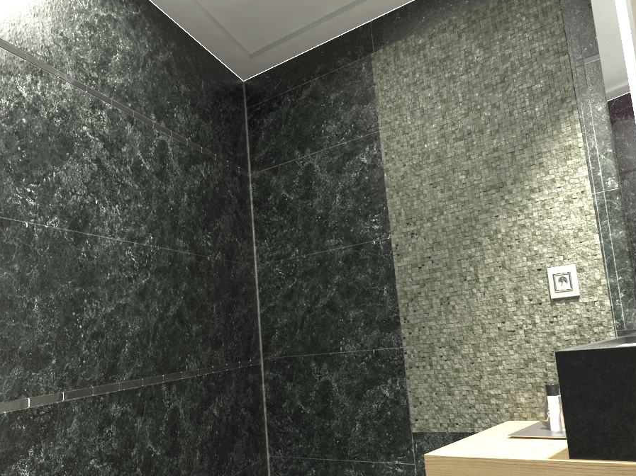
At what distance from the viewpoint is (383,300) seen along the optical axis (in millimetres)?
3119

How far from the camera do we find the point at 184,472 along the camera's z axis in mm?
2813

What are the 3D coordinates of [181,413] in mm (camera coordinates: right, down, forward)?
(-591, 768, 2845)

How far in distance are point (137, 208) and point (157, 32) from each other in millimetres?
912

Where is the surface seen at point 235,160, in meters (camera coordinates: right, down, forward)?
(-0.47, -0.46, 3.73)

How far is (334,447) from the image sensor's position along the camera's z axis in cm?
330

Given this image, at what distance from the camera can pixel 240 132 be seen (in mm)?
3852

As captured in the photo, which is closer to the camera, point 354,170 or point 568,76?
point 568,76

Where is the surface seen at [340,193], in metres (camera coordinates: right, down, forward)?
(0.12, -0.24, 3.36)

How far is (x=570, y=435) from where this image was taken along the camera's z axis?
70.9 inches

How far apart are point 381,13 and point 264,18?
1.99 ft

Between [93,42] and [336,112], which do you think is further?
[336,112]

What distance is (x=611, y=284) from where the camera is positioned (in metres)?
2.32

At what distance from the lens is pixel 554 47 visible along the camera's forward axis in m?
2.53

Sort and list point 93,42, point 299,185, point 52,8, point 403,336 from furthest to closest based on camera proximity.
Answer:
point 299,185 > point 403,336 > point 93,42 > point 52,8

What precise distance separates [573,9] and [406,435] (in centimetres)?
209

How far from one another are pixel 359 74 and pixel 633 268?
5.78ft

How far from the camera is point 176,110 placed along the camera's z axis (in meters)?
3.14

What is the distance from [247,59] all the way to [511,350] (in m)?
2.25

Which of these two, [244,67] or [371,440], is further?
[244,67]

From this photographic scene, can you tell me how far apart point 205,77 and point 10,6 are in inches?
54.1

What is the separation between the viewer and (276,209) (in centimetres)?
371

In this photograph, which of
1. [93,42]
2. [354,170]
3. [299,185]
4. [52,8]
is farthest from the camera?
[299,185]
